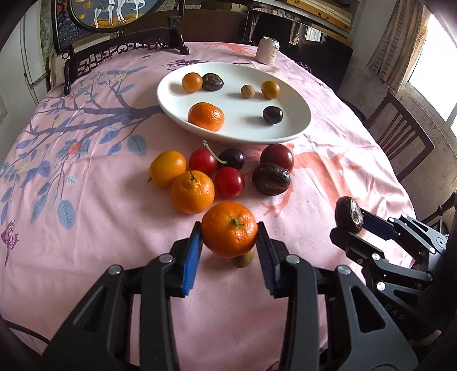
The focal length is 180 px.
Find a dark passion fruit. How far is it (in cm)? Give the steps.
Location: (270, 178)
Opposite edges: (254, 171), (288, 187)
Apparent size = √((288 - 254)² + (187 - 171)²) = 38 px
Actual size ≈ 3.9 cm
Depth = focal length · actual size / apparent size = 180 · 3.9 / 38 = 18.5 cm
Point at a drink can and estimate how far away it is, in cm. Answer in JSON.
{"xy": [268, 46], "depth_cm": 40.8}
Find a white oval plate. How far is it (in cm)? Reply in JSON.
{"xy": [245, 125], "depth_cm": 24.7}
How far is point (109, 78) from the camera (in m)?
0.30
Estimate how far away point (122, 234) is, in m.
0.14
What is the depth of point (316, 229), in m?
0.18
